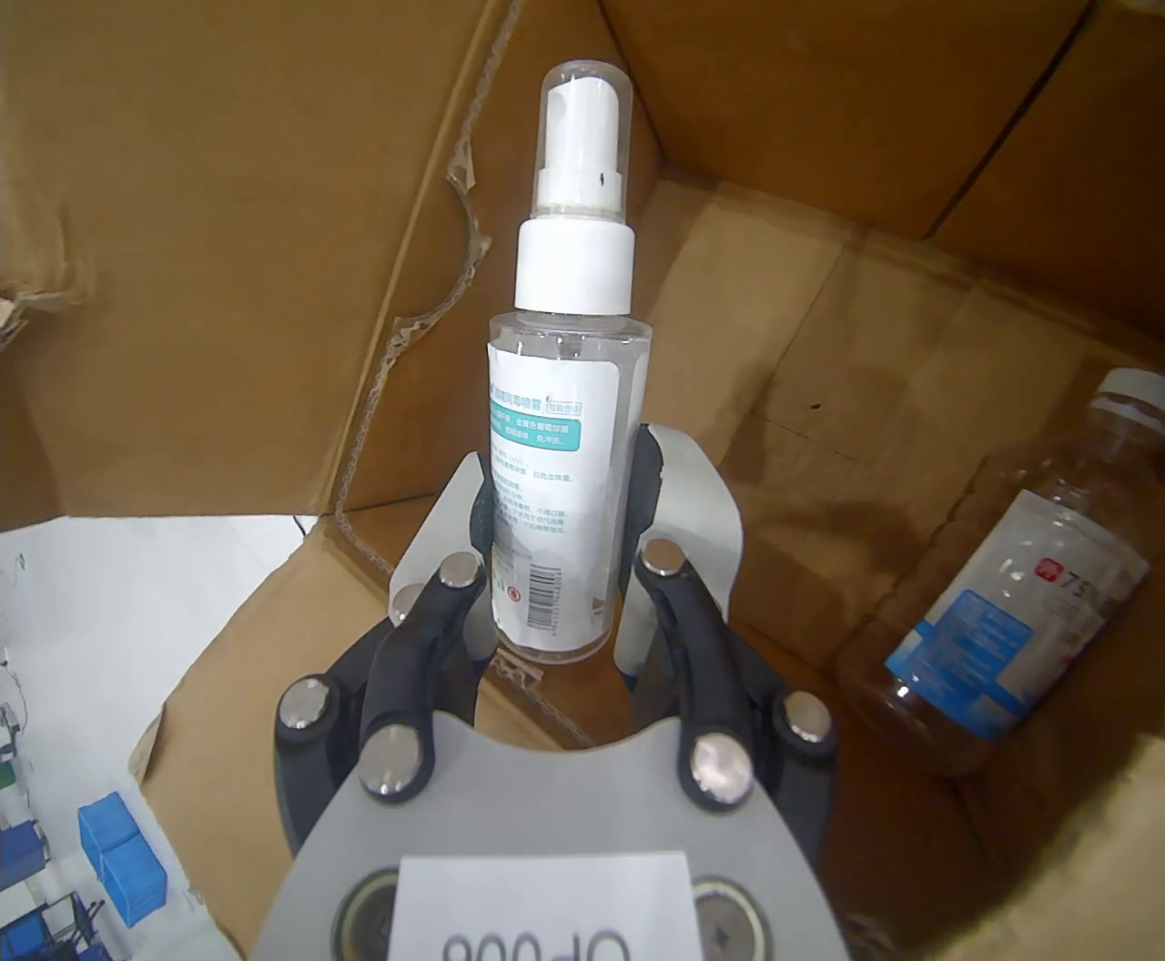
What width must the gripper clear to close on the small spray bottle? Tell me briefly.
The small spray bottle: about 3.5 centimeters.
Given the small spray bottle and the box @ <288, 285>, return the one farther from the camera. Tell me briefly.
The box, by depth.
